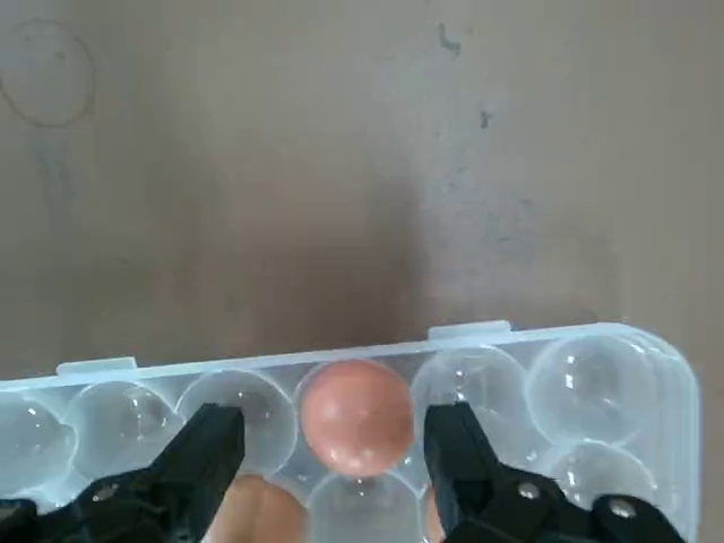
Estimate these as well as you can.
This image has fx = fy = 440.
Distance of the point at (301,257) from the lens? Use centimetres. Just the number.
Answer: 19.4
Camera-to-point at (695,85) range? Use centimetres. Just the number.
Answer: 18.1
Camera-to-point at (201,267) range? Use centimetres. Just the number.
Answer: 19.6
Compute the norm of the vector from the point at (272,376) to the point at (301,257). Use centimetres. Just the number.
Answer: 5.3
How far would I have to move to get from the point at (701,63) to the point at (695,85) in a straight line? Use centimetres. Just the number.
Answer: 0.8
If I'm looking through this camera, how far away is the point at (701,63)? Use centimetres. Just the number.
Answer: 17.9
